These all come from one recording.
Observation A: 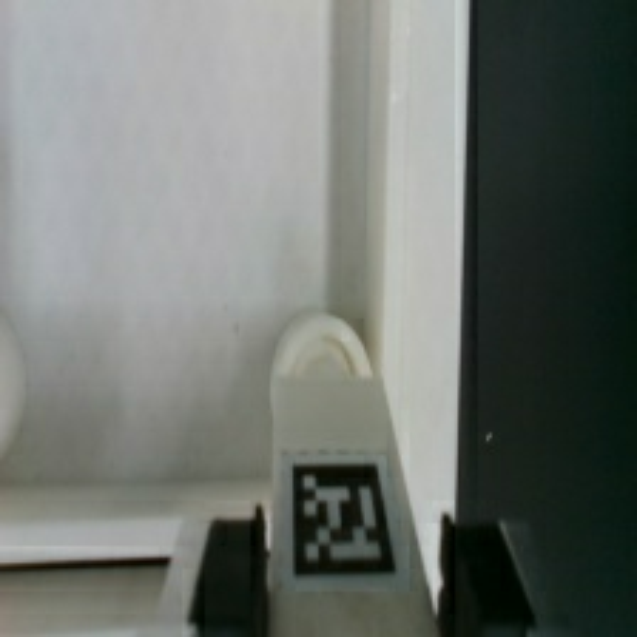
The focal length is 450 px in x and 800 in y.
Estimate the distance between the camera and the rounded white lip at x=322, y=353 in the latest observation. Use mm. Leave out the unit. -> 154
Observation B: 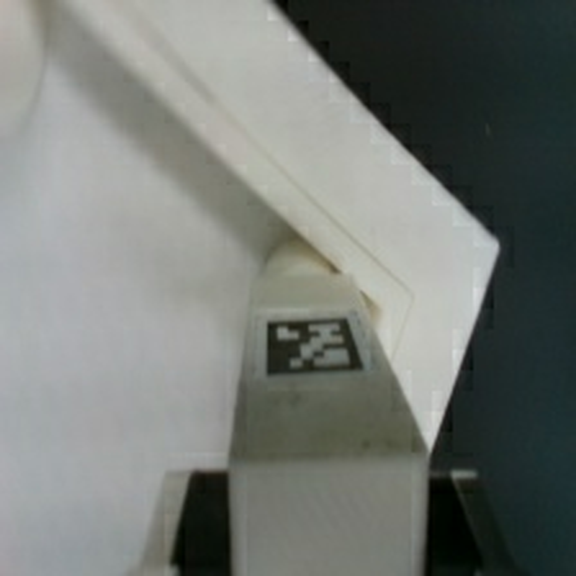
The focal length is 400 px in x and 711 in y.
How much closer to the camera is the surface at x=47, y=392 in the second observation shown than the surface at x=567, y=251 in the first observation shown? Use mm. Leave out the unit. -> 38
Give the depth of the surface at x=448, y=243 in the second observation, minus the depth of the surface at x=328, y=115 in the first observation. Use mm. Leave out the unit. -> -40
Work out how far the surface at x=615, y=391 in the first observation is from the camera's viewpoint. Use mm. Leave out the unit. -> 195
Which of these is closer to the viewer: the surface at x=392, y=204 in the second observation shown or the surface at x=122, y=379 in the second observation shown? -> surface at x=392, y=204 in the second observation shown
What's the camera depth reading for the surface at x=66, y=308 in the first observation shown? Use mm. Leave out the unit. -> 153
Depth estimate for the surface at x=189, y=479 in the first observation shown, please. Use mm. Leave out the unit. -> 161
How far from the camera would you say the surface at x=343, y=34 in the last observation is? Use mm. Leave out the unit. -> 144
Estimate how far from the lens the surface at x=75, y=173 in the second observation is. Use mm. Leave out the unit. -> 141
